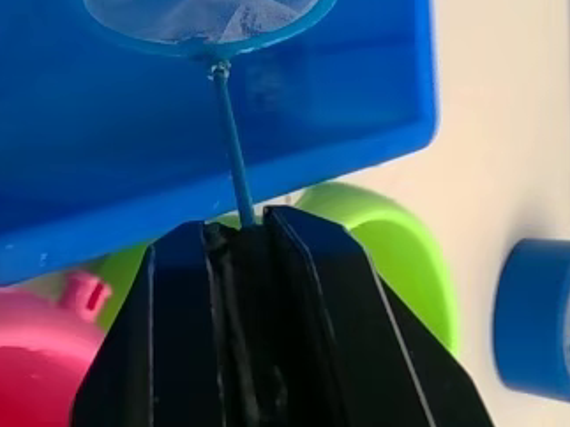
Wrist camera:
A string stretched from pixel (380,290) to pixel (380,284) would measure 0.1cm.
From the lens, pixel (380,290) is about 7.1cm away.
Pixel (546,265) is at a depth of 49.3cm.
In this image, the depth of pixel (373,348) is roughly 6.4cm.
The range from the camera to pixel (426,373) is 6.5cm.
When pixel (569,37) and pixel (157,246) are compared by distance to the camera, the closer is pixel (157,246).
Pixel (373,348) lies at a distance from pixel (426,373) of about 0.5cm.
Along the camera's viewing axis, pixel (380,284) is 7.2cm out.
